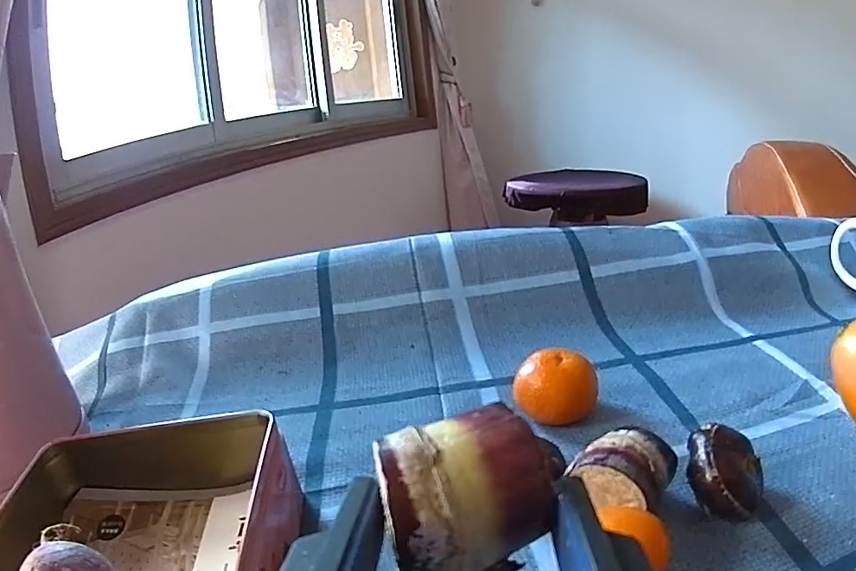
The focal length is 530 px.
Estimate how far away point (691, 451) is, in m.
0.219
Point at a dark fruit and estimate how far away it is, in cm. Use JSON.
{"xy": [725, 471], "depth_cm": 20.2}
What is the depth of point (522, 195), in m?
2.021
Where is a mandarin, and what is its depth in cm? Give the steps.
Pixel: (556, 385)
Edge pixels: (513, 387), (598, 387)
Size in pixels = 598 - 513 = 85 px
Real size ≈ 4.8 cm
Distance = focal length · real size / size in pixels = 530 · 4.8 / 85 = 29.9 cm
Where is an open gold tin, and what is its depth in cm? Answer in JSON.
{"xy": [171, 450], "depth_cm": 24.3}
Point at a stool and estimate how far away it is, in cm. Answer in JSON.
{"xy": [575, 195], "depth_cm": 194.4}
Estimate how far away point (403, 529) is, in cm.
10.0
